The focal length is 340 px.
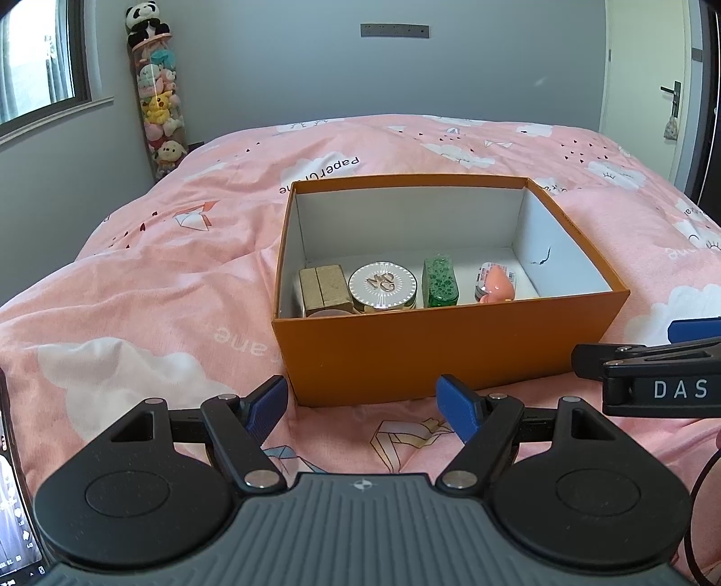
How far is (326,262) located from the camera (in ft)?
1.409

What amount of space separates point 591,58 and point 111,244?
2963 millimetres

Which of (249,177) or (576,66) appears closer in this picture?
(249,177)

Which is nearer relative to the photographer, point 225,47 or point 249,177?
point 249,177

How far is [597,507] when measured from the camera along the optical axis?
0.043 metres

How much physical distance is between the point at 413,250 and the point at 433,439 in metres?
0.255

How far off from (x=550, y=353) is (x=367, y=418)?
0.175 metres

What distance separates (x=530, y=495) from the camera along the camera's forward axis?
51 mm

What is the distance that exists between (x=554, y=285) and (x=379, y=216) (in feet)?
0.742

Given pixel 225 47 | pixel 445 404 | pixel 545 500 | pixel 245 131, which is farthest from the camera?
pixel 225 47

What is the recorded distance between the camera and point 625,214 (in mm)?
323

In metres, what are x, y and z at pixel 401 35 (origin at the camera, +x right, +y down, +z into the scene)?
(0.239, -1.627, 1.573)

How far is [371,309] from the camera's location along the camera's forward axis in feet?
1.115

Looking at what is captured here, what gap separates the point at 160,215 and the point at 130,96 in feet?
5.795

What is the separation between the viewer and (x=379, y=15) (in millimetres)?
1485

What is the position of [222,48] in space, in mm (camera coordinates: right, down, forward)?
(-860, -1561, 1504)

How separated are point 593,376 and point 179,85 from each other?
7.920 ft

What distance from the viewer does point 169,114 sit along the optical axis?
1.559 m

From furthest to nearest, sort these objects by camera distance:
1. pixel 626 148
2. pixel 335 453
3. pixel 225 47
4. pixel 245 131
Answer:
pixel 626 148 → pixel 225 47 → pixel 245 131 → pixel 335 453

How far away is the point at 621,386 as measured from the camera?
10.1cm

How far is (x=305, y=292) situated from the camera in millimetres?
310

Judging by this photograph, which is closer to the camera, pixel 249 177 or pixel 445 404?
pixel 445 404

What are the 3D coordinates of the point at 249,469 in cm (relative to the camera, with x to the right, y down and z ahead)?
(-2.4, 3.6, 6.3)
